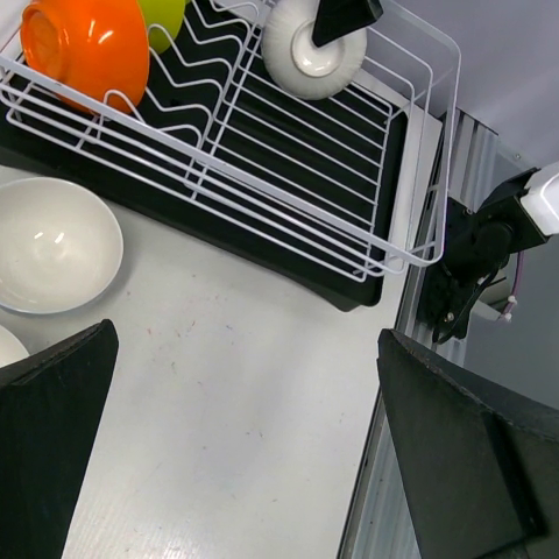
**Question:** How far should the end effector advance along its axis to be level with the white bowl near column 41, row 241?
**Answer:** approximately 7.5 inches

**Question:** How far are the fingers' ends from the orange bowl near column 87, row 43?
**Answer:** approximately 11.6 inches

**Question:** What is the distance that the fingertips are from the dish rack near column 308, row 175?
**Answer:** approximately 14.6 inches

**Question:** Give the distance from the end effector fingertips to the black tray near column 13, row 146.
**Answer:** approximately 13.7 inches

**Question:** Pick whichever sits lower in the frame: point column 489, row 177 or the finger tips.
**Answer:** the finger tips

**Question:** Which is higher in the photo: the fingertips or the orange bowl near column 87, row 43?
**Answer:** the orange bowl near column 87, row 43

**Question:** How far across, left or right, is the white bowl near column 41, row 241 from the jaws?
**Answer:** left 7.4 inches

